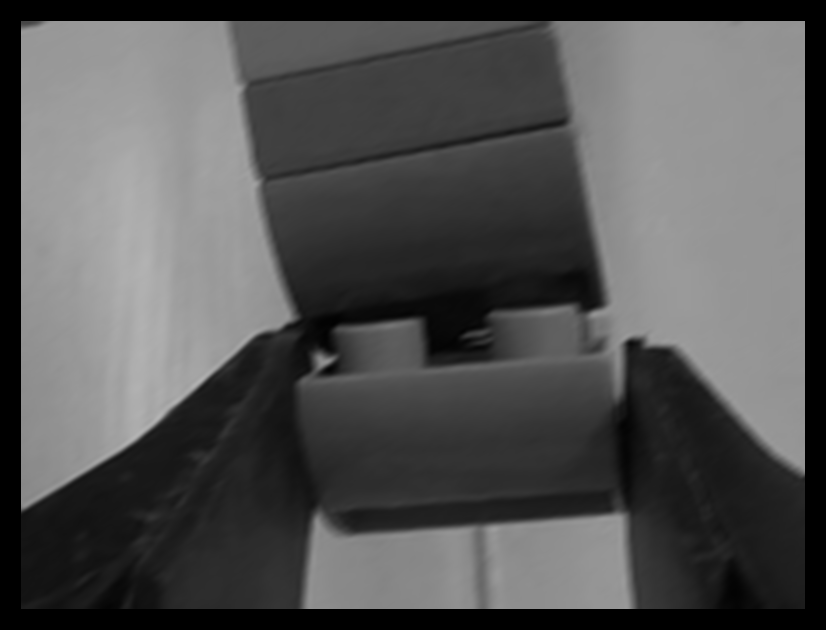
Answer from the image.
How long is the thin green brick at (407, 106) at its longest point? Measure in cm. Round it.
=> 3
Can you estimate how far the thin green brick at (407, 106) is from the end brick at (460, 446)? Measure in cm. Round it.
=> 3
